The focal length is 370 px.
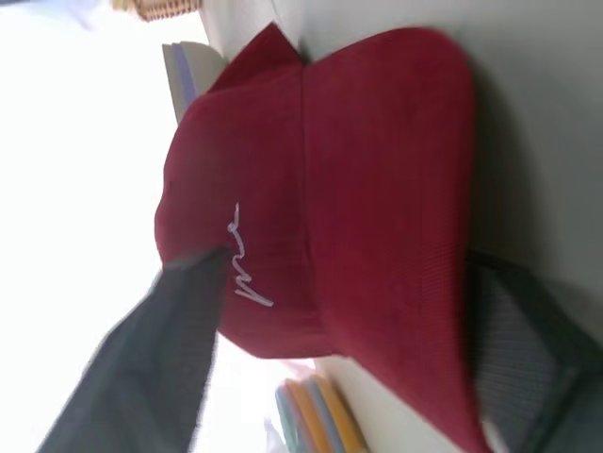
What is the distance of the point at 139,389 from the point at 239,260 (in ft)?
0.336

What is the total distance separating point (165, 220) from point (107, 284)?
0.532 meters

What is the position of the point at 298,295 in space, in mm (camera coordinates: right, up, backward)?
(-1, -30, -166)

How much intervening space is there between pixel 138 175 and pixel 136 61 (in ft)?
0.775

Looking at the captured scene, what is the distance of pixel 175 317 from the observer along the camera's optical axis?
69 mm

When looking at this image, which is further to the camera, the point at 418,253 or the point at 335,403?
the point at 335,403

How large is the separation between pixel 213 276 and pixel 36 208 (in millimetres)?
725

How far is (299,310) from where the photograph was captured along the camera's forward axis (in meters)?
0.169

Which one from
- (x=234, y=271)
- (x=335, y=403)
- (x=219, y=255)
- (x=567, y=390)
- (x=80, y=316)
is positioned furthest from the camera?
(x=80, y=316)

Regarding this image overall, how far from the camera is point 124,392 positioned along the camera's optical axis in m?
0.063

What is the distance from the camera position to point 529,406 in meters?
0.075

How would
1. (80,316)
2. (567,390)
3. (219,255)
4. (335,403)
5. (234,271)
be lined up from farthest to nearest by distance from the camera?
(80,316) > (335,403) > (234,271) > (219,255) > (567,390)

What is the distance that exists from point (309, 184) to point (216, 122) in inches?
2.45

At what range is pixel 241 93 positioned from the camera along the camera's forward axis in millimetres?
175

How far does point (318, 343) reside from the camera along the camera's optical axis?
0.590 ft

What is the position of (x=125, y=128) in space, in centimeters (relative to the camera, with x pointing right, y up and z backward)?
(-33.5, 18.9, -70.5)

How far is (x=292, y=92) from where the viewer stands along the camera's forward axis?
15.6cm

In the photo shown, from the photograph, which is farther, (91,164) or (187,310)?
(91,164)

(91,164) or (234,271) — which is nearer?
(234,271)

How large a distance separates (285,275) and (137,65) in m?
0.735

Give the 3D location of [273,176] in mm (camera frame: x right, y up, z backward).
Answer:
(-12, 22, -159)

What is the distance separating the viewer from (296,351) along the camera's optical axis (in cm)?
19.5

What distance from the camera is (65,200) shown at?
26.02 inches
